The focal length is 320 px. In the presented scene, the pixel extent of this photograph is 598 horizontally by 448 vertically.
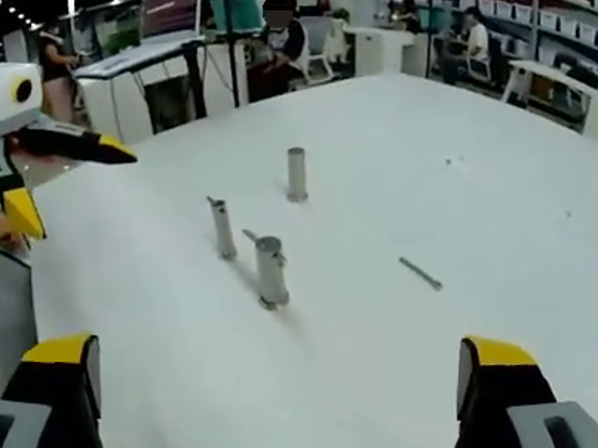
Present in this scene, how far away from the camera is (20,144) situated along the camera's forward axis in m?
0.219

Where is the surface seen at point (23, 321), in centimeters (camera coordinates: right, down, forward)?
(-27.9, 10.9, 21.9)

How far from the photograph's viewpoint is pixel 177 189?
41.7cm

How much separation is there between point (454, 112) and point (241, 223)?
0.626 metres

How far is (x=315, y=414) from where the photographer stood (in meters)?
0.185

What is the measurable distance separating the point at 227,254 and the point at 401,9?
192.25 inches

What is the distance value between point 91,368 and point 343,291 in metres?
0.221

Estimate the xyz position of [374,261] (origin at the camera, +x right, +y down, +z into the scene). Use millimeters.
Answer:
(74, 37, 301)

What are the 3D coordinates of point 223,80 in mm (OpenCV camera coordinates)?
(-511, -994, 1975)

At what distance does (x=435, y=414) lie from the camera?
0.176 meters

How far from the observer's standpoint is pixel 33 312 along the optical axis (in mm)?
237

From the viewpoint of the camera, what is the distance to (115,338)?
22.4cm

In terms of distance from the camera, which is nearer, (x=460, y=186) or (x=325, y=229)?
(x=325, y=229)

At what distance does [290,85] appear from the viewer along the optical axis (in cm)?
242.0

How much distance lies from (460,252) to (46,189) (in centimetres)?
64.8

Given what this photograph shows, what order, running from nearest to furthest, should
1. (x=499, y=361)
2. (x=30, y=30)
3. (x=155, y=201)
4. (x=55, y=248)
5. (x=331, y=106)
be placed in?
(x=499, y=361), (x=55, y=248), (x=155, y=201), (x=331, y=106), (x=30, y=30)

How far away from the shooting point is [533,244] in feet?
0.997

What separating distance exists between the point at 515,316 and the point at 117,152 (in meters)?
0.425

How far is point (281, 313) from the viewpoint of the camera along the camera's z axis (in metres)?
0.254

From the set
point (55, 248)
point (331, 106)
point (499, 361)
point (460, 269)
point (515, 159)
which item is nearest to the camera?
point (499, 361)

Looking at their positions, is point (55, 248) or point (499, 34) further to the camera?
point (499, 34)

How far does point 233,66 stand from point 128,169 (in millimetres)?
1696

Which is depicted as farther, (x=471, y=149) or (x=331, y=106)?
(x=331, y=106)
